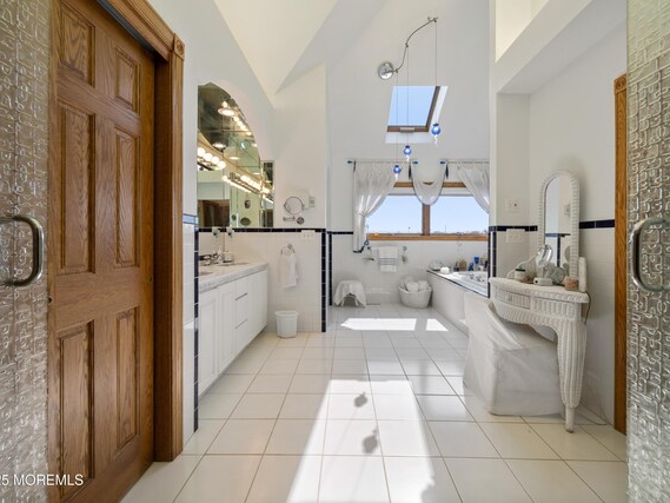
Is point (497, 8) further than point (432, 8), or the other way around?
point (432, 8)

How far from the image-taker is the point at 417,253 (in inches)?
210

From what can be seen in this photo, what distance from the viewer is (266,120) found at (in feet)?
11.1

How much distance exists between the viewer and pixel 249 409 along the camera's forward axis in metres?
1.95

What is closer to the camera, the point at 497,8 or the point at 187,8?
the point at 187,8

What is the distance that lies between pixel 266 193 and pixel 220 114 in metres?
1.14

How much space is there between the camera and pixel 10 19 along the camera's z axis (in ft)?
2.49

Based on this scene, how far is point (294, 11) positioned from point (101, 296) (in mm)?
2839

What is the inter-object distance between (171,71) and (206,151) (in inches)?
100

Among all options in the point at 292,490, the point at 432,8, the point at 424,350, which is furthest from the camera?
the point at 432,8

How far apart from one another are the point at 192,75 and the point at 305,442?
80.4 inches

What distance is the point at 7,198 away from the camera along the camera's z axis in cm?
76

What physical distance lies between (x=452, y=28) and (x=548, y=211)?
2.81 metres

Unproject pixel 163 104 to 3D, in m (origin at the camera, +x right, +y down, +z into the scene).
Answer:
(-0.81, -0.69, 1.47)

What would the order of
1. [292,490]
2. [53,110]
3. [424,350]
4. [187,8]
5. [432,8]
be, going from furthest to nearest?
[432,8] > [424,350] > [187,8] > [292,490] > [53,110]

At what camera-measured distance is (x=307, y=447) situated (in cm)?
158

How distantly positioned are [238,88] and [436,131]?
2.12 meters

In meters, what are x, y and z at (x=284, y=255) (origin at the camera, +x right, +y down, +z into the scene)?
(-0.56, 0.04, 3.48)

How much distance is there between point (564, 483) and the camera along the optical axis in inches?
52.4

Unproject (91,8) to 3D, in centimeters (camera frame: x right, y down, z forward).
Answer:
(-87, -87, 113)

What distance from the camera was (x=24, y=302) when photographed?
0.80 meters

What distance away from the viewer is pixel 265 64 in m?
3.11

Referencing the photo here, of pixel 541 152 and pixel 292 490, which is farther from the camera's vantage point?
pixel 541 152
